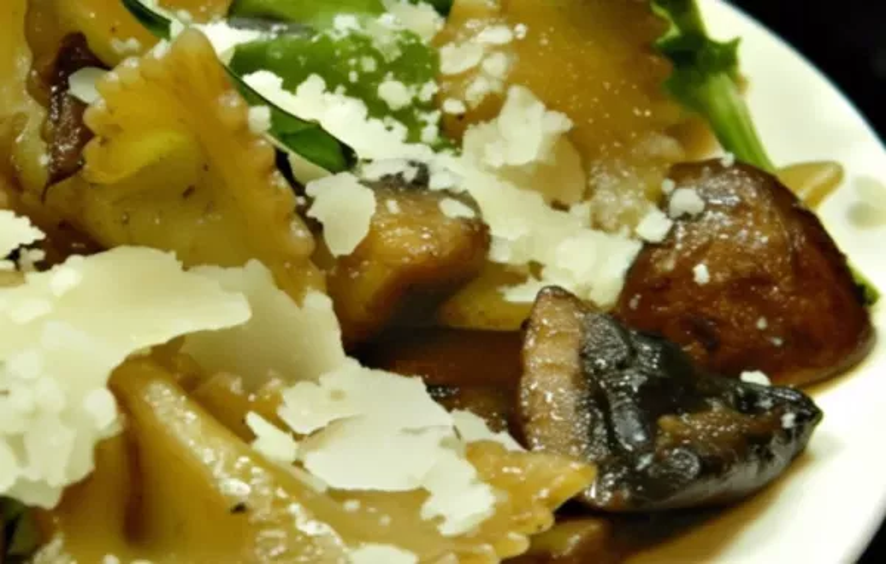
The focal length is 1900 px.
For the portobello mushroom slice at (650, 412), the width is 2.1 cm.
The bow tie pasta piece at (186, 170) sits 23.3 cm from the camera.
